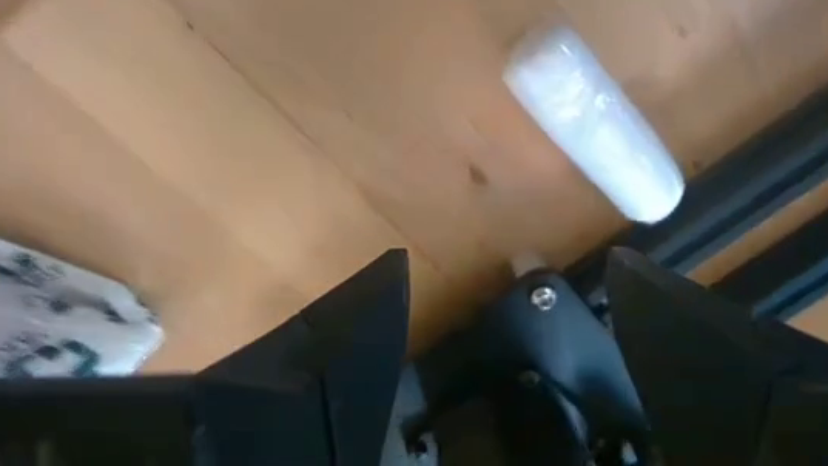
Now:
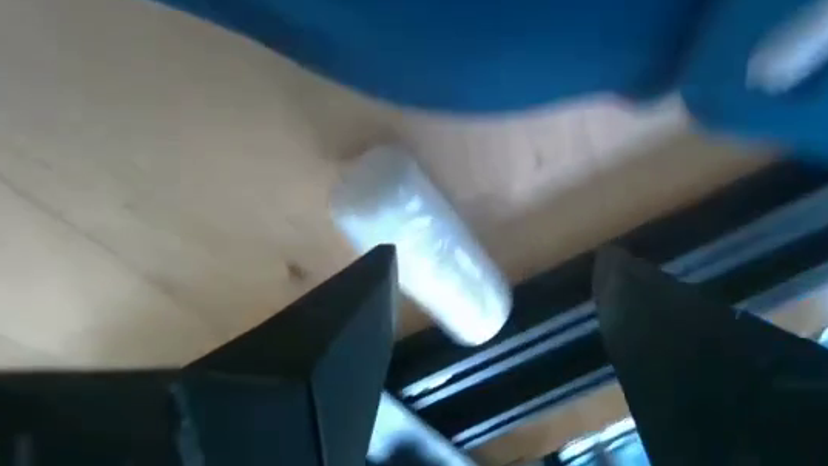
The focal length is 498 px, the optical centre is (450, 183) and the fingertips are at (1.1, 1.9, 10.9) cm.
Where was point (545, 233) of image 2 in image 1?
[700, 115]
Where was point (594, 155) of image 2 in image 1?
[732, 19]
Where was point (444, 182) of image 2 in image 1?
[601, 57]
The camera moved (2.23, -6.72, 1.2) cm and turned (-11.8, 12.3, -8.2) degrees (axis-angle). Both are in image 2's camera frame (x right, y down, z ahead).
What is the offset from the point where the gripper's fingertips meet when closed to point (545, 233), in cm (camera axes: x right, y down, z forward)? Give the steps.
Match in image 1: (700, 115)
Lens distortion: small
With the camera's turn undone = (700, 115) rotated by (11.8, -12.3, 8.2) degrees = (599, 45)
Shift in y = 45 - 233 = -188 px
Pixels from centre = 45 - 183 = -138 px
Depth = (focal length × move down - pixels from centre × move ahead) / shift = (498 × (-6.72) - (-138) × 1.2) / (-188) = (-3346.56 - (-165.6)) / (-188) = -3180.96 / (-188) = 16.9 cm
Right of the camera = (x - centre x) × depth / focal length = (545 - 450) × 16.9 / 498 = 3.2 cm
Down from the camera = (y - centre y) × depth / focal length = (233 - 183) × 16.9 / 498 = 1.7 cm
From the fingertips = (right, down, depth) - fingertips = (3.2, 1.7, 16.9) - (1.1, 1.9, 10.9) = (2.1, -0.2, 6.0) cm
Would closing now pinch that exact spot? no
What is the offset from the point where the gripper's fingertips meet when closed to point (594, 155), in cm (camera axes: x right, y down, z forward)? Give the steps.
Match in image 1: (732, 19)
Lens distortion: small
With the camera's turn undone = (732, 19) rotated by (11.8, -12.3, 8.2) degrees = (647, -46)
Shift in y = -46 - 155 = -201 px
Pixels from centre = -46 - 183 = -229 px
Depth = (focal length × move down - pixels from centre × move ahead) / shift = (498 × (-6.72) - (-229) × 1.2) / (-201) = (-3346.56 - (-274.8)) / (-201) = -3071.76 / (-201) = 15.3 cm
Right of the camera = (x - centre x) × depth / focal length = (594 - 450) × 15.3 / 498 = 4.4 cm
Down from the camera = (y - centre y) × depth / focal length = (155 - 183) × 15.3 / 498 = -0.9 cm
From the fingertips = (right, down, depth) - fingertips = (4.4, -0.9, 15.3) - (1.1, 1.9, 10.9) = (3.3, -2.8, 4.4) cm
Would closing now pinch that exact spot? no
